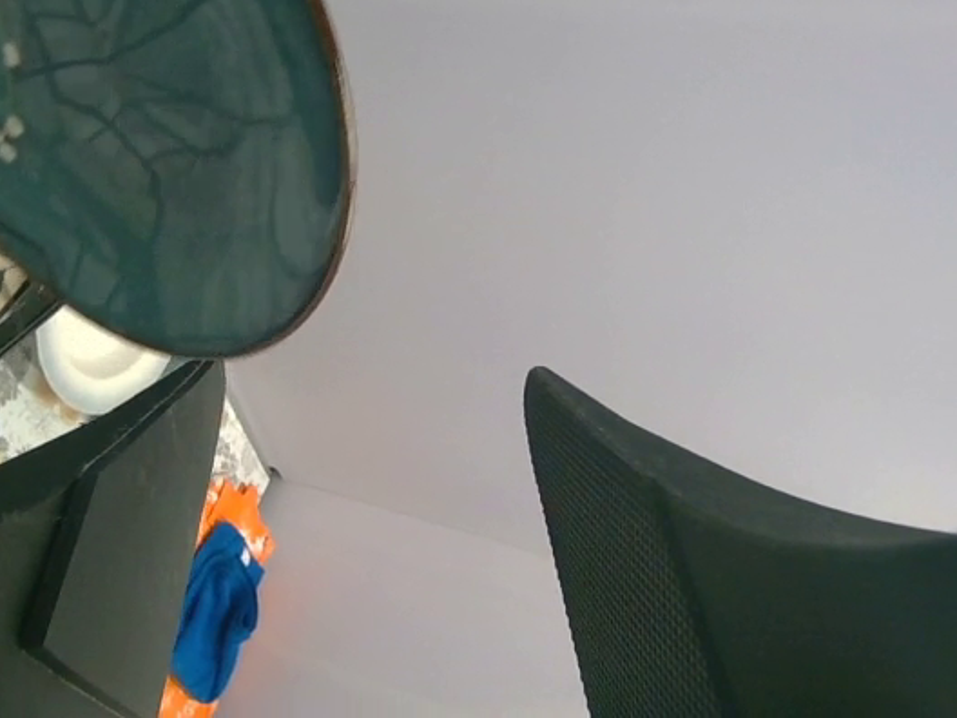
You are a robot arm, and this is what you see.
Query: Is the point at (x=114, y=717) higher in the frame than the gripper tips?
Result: No
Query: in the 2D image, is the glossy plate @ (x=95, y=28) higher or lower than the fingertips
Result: Higher
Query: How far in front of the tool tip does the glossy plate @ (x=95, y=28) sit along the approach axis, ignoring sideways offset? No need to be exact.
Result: Approximately 5 in
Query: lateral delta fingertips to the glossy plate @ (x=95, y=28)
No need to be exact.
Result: Left by 3 in
